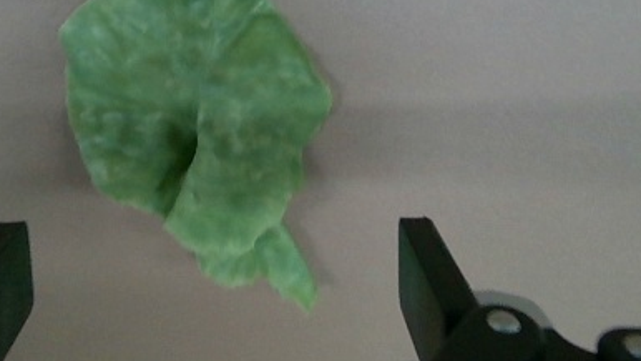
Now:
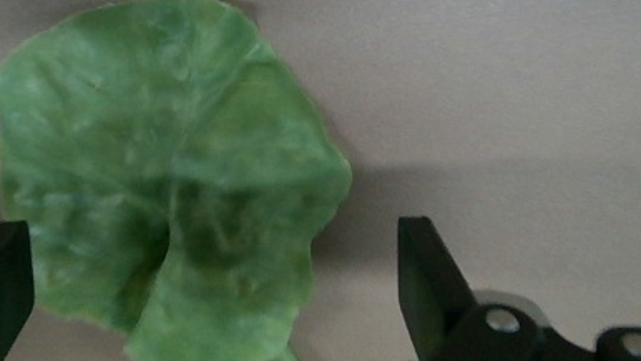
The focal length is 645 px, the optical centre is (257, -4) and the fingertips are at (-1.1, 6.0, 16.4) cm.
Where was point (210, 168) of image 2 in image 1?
[227, 90]
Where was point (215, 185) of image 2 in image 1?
[230, 103]
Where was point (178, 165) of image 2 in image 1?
[203, 88]
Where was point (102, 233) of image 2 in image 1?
[147, 140]
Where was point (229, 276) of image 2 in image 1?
[241, 168]
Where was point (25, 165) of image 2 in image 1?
[89, 91]
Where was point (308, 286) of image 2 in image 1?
[298, 179]
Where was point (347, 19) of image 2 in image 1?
out of view
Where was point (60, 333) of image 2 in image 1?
[116, 216]
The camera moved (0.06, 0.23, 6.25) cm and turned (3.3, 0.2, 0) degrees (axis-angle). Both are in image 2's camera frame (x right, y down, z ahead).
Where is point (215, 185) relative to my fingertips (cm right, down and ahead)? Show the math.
Match in image 1: (230, 103)
Lens distortion: small
Without the rotation = (230, 103) rotated by (-3.3, -0.2, 0) degrees = (227, 142)
Shift in y = 142 - 185 = -43 px
Pixels from centre = 142 - (-4) = 146 px
Depth = (focal length * move down - pixels from centre * move ahead) / shift = (645 * 0.23 - 146 * 6.25) / (-43) = (148.35 - 912.5) / (-43) = -764.15 / (-43) = 17.8 cm
Right of the camera = (x - centre x) * depth / focal length = (215 - 257) * 17.8 / 645 = -1.2 cm
Down from the camera = (y - centre y) * depth / focal length = (185 - (-4)) * 17.8 / 645 = 5.2 cm
Offset = (right, down, depth) - fingertips = (-1.2, 5.2, 17.8) - (-1.1, 6.0, 16.4) = (-0.1, -0.8, 1.4) cm
Would closing now pinch that exact spot? maybe
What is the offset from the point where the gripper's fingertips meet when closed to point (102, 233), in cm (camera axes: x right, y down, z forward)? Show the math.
Match in image 1: (147, 140)
Lens distortion: small
Without the rotation = (147, 140) rotated by (-3.3, -0.2, 0) degrees = (143, 180)
Shift in y = 180 - 233 = -53 px
Pixels from centre = 180 - (-4) = 184 px
Depth = (focal length * move down - pixels from centre * move ahead) / shift = (645 * 0.23 - 184 * 6.25) / (-53) = (148.35 - 1150) / (-53) = -1001.65 / (-53) = 18.9 cm
Right of the camera = (x - centre x) * depth / focal length = (102 - 257) * 18.9 / 645 = -4.5 cm
Down from the camera = (y - centre y) * depth / focal length = (233 - (-4)) * 18.9 / 645 = 6.9 cm
Offset = (right, down, depth) - fingertips = (-4.5, 6.9, 18.9) - (-1.1, 6.0, 16.4) = (-3.4, 0.9, 2.5) cm
Would closing now pinch that exact spot? no
